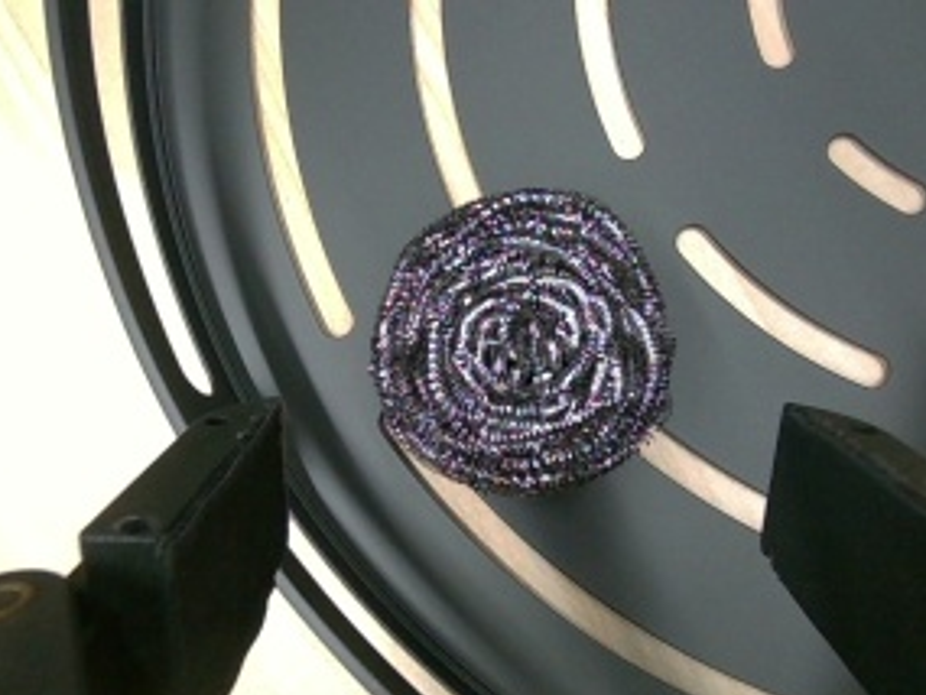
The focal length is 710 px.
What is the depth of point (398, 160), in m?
0.17
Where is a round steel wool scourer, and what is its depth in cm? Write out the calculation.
Position in the image: (521, 339)
Opposite edges: (481, 199), (554, 488)
Span in the image = sqrt((554 - 481)^2 + (488 - 199)^2) = 298 px
True span ≈ 5.6 cm
Depth = focal length * true span / span in the image = 710 * 5.6 / 298 = 13.3 cm
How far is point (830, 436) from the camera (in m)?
0.08
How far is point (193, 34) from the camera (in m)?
0.17
